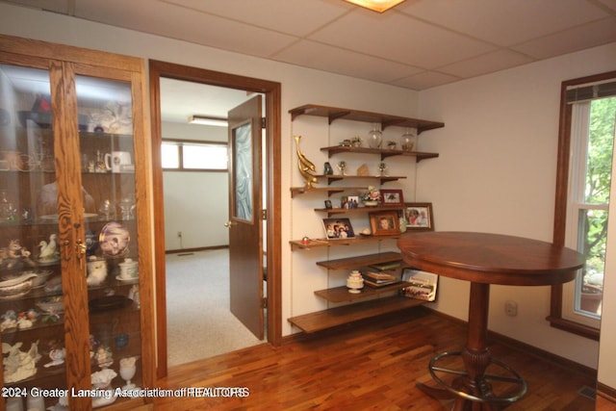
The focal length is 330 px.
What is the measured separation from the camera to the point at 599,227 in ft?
7.96

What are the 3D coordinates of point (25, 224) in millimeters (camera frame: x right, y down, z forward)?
(-1524, 104, 1780)

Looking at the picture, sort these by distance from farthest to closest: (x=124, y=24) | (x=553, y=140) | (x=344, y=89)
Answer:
1. (x=344, y=89)
2. (x=553, y=140)
3. (x=124, y=24)

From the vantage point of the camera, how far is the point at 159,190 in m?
2.31

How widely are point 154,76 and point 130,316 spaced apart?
156 centimetres

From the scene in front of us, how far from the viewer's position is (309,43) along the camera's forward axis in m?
2.35

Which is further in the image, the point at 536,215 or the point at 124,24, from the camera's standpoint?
the point at 536,215

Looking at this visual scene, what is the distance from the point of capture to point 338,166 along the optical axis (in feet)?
10.2

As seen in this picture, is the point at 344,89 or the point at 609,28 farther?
the point at 344,89

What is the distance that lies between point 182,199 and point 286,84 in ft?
14.8

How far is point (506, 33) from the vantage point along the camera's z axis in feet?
7.07

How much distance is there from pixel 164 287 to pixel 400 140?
8.58 feet

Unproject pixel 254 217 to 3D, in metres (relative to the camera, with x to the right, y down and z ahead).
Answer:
(-0.48, 0.10, 2.97)

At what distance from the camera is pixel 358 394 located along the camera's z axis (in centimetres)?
220

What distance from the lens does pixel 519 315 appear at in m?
2.82

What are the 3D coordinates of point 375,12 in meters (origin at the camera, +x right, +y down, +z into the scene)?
(0.38, -1.09, 1.87)

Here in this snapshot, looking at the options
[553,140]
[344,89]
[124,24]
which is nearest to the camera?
[124,24]

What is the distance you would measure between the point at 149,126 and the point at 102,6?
0.71m

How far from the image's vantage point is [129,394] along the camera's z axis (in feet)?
6.51

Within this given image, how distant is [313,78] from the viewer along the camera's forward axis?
9.53ft

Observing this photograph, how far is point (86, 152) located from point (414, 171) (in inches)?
119

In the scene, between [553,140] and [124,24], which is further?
[553,140]

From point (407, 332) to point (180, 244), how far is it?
487 centimetres
